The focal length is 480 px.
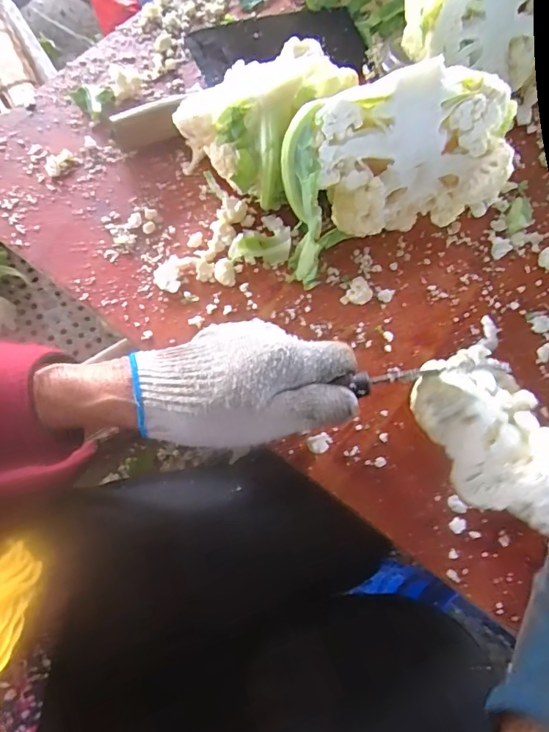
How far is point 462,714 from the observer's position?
0.874 feet

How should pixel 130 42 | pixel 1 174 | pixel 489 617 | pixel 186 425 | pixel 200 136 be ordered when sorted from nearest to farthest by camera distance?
pixel 186 425 < pixel 489 617 < pixel 200 136 < pixel 1 174 < pixel 130 42

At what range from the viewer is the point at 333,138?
1.052 feet

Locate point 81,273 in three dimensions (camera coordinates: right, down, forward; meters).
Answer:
(-0.153, -0.074, 0.379)

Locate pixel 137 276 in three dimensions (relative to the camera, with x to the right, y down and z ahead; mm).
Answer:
(-108, -70, 378)

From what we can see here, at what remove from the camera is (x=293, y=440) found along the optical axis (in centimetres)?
33.9

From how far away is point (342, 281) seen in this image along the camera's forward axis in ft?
1.255

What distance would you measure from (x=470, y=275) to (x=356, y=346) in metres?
0.115

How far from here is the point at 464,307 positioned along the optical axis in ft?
1.247

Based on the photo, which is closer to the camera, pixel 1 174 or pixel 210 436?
pixel 210 436

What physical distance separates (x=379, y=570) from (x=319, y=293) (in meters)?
0.204

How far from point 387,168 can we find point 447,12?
0.139 meters

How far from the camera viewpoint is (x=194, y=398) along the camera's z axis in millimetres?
261

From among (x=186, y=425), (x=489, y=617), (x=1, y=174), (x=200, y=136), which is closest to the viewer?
(x=186, y=425)

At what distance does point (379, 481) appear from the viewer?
333 millimetres

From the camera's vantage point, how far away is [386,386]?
13.89 inches

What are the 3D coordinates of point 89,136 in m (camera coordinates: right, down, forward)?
(-0.162, -0.201, 0.419)

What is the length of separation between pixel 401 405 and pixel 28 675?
0.286m

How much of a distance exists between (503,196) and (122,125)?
13.13 inches

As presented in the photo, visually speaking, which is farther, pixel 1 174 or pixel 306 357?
pixel 1 174

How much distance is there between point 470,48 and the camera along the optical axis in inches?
15.35

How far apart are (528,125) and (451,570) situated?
0.398 metres

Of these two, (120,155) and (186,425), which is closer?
(186,425)
